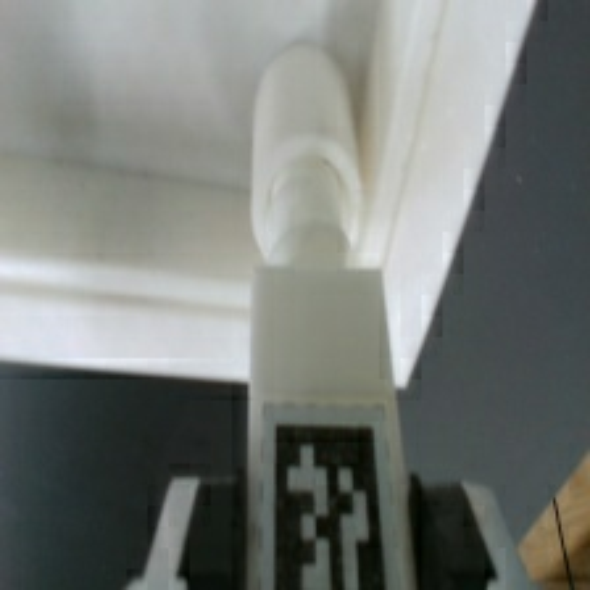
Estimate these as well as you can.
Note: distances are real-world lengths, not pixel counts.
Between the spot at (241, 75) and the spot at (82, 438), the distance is 15.7cm.
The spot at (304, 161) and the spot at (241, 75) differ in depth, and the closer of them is the spot at (304, 161).
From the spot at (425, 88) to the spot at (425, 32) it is 0.9cm.
